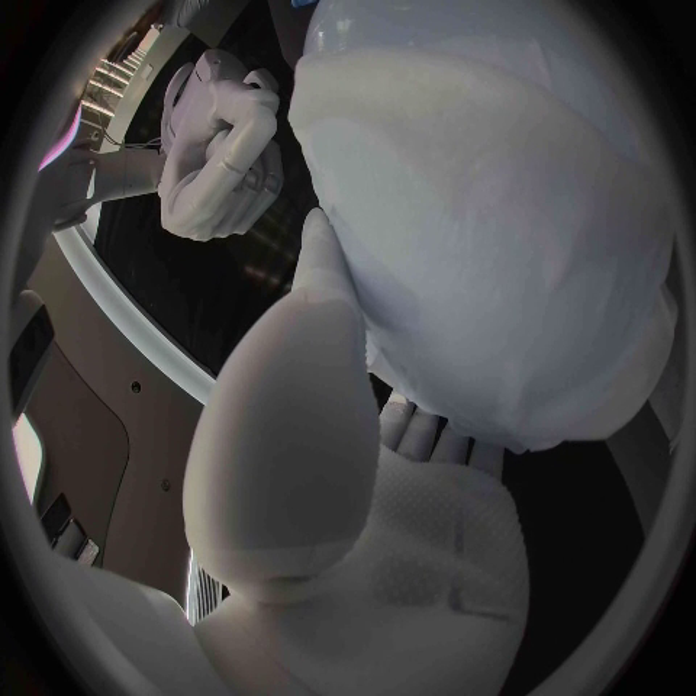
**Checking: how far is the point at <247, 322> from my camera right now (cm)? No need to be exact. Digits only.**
127

